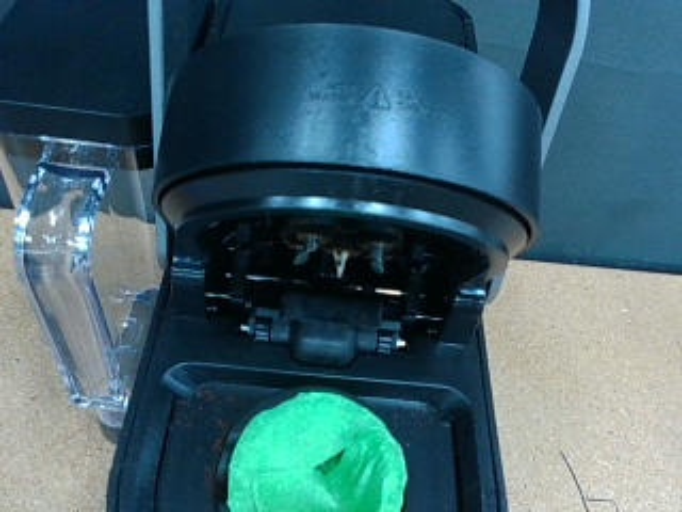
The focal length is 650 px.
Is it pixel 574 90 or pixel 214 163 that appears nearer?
pixel 214 163

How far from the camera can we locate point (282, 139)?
140 millimetres

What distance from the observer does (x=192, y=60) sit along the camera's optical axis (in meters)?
0.161

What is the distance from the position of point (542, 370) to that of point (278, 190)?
0.467 m

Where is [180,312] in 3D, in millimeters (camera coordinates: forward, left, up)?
(224, 59, -20)

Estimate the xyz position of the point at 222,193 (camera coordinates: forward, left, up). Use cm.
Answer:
(14.9, 2.9, 1.4)

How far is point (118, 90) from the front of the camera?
247 millimetres

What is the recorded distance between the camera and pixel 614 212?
0.627 metres

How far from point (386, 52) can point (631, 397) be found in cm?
49.9

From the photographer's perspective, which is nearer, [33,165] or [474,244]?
[474,244]

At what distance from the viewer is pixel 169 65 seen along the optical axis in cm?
18.6

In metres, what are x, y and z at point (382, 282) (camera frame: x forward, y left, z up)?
(0.247, -0.012, -0.010)

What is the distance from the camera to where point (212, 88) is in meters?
0.152

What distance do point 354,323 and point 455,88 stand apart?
83 millimetres

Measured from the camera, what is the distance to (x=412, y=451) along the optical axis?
8.55 inches

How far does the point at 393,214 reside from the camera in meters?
0.142

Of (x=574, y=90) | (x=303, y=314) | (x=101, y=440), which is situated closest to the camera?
(x=303, y=314)

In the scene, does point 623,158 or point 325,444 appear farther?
point 623,158

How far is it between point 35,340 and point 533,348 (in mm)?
409

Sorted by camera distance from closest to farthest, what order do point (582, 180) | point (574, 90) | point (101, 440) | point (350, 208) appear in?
1. point (350, 208)
2. point (101, 440)
3. point (574, 90)
4. point (582, 180)

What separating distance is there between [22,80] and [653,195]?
21.61 inches

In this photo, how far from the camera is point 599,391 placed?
21.78 inches

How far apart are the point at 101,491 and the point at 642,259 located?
54.4 cm
